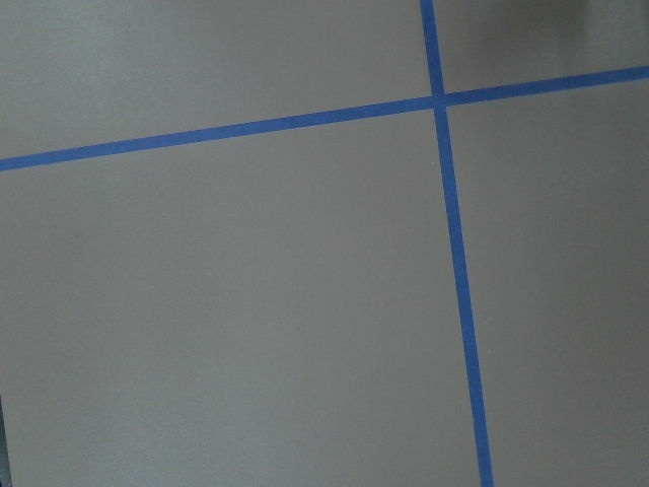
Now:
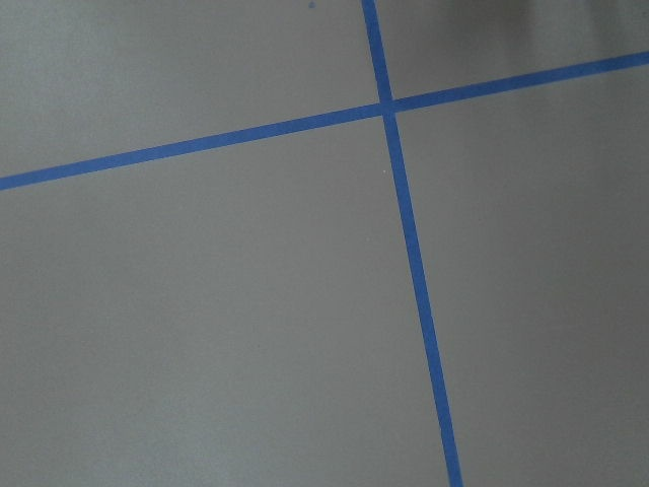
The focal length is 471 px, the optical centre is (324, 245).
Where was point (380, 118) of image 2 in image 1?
[431, 111]
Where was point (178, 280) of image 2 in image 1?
[224, 260]
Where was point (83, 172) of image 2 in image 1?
[138, 150]
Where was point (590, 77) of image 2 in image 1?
[643, 81]
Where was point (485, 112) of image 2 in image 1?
[536, 110]
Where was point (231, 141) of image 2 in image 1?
[283, 127]
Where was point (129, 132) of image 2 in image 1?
[184, 113]
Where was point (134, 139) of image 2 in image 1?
[189, 120]
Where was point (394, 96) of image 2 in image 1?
[446, 90]
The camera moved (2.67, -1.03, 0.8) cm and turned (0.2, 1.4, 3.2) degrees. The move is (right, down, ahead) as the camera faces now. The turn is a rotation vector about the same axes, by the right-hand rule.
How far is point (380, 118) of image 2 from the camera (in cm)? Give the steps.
In image 1: (431, 111)
Lens distortion: small
Corrected for the turn = (431, 111) rotated by (-0.2, -1.4, -3.2) degrees = (411, 108)
Disparity in x = 411 − 380 = 31 px
Pixels from centre = 411 − 324 = 87 px
Depth = (focal length × move right − pixels from centre × move ahead) ÷ disparity = (471 × 2.67 − 87 × 0.8) ÷ 31 = (1257.57 − 69.6) ÷ 31 = 1187.97 ÷ 31 = 38.3 cm
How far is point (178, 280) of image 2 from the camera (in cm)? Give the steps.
In image 1: (224, 260)
Lens distortion: small
Corrected for the turn = (224, 260) rotated by (-0.2, -1.4, -3.2) degrees = (213, 268)
Disparity in x = 213 − 178 = 35 px
Pixels from centre = 213 − 324 = -111 px
Depth = (focal length × move right − pixels from centre × move ahead) ÷ disparity = (471 × 2.67 − (-111) × 0.8) ÷ 35 = (1257.57 − (-88.8)) ÷ 35 = 1346.37 ÷ 35 = 38.5 cm
